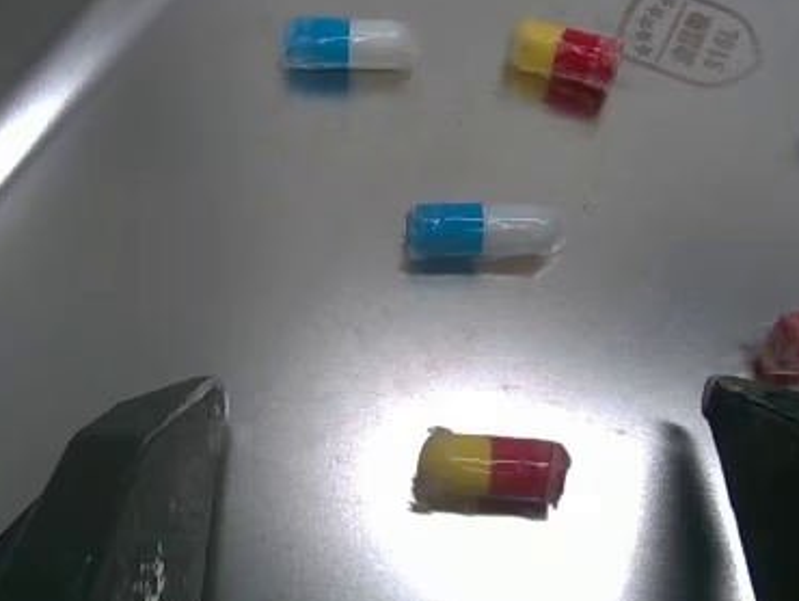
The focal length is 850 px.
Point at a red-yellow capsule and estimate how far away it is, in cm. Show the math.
Location: (491, 465)
Edge pixels: (416, 469), (565, 477)
Size in the image = √((565 - 416)² + (477 - 469)²) = 149 px
Physical size ≈ 1.8 cm
Depth = focal length · physical size / size in the image = 850 · 1.8 / 149 = 10.3 cm
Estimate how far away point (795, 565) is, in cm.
8.5
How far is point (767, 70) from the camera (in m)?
0.136
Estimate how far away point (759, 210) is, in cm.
12.4
